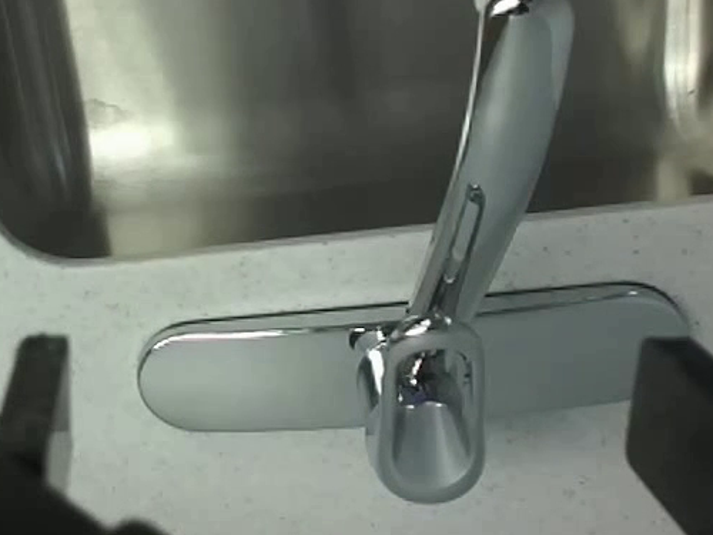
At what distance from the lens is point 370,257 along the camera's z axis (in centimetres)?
50.2

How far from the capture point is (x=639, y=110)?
62.5 centimetres

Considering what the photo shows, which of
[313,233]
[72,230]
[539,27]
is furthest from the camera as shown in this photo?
[72,230]

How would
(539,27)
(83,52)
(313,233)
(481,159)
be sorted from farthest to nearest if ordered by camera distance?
(83,52), (313,233), (481,159), (539,27)

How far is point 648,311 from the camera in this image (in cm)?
51.6

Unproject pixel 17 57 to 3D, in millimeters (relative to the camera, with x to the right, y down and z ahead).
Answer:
(-190, -119, 565)

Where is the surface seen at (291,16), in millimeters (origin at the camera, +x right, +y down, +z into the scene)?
(-38, -145, 603)

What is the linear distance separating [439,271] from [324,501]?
0.212 meters

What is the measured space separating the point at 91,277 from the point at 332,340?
0.119 m

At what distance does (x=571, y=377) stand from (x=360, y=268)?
11.2 centimetres

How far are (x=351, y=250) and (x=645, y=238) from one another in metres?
0.131

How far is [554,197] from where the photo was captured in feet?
1.784

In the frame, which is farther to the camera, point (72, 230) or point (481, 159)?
point (72, 230)

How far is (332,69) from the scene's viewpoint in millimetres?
616

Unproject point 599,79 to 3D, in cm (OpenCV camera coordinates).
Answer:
(13.3, -10.6, 62.6)

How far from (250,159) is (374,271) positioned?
0.501ft

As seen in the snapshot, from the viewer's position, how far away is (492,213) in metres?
0.366

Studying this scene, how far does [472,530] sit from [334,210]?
18.3 centimetres

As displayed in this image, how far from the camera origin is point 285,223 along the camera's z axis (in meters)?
0.535

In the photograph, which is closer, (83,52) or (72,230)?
(72,230)

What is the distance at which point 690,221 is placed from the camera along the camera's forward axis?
0.508m

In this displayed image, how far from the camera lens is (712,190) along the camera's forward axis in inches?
20.39
